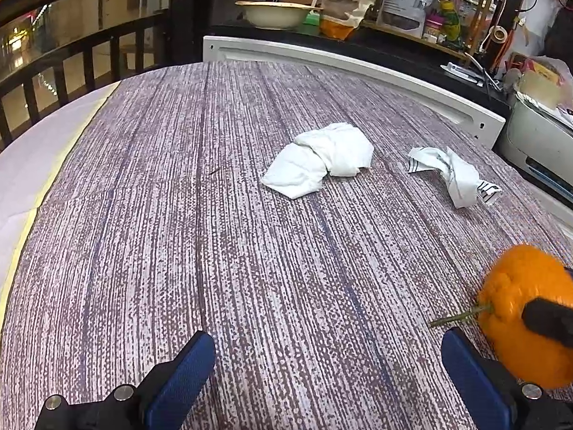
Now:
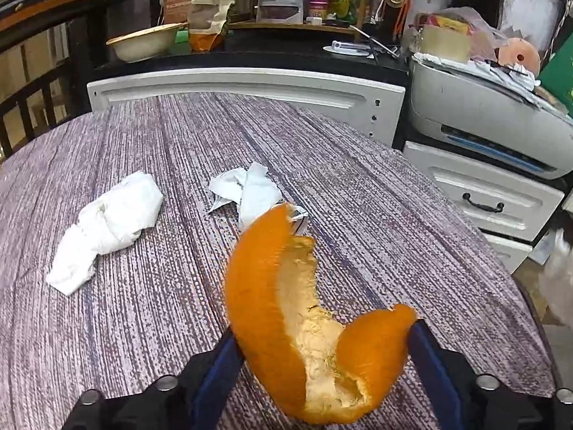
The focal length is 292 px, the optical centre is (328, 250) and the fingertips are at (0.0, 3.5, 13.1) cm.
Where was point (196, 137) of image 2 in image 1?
[368, 112]
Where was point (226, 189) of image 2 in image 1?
[429, 160]
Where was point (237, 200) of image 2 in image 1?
[443, 170]
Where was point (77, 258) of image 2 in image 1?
[307, 171]
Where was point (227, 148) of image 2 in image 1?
[400, 130]
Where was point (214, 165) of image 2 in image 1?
[396, 139]
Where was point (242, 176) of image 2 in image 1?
[443, 154]
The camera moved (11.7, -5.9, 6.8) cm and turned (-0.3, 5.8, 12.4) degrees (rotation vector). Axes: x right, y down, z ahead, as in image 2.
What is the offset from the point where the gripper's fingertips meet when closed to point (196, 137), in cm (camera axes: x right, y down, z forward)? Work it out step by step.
In image 1: (368, 112)
Lens distortion: too large to triangulate
Estimated depth: about 27.0 cm
Right of the camera: about -14.0 cm
Down from the camera: about -12.0 cm
From the fingertips = (right, down, depth) - fingertips = (-14.0, -12.0, 27.0) - (0.0, 3.5, 13.1) = (-14.0, -15.5, 13.9) cm
Would the fingertips close on that exact spot? no
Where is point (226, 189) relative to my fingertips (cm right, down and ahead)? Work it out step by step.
In image 1: (429, 160)
Lens distortion: too large to triangulate
Estimated depth: about 18.7 cm
Right of the camera: about -6.9 cm
Down from the camera: about -4.2 cm
From the fingertips = (right, down, depth) - fingertips = (-6.9, -4.2, 18.7) - (0.0, 3.5, 13.1) = (-6.9, -7.7, 5.6) cm
Would the fingertips close on that exact spot? no
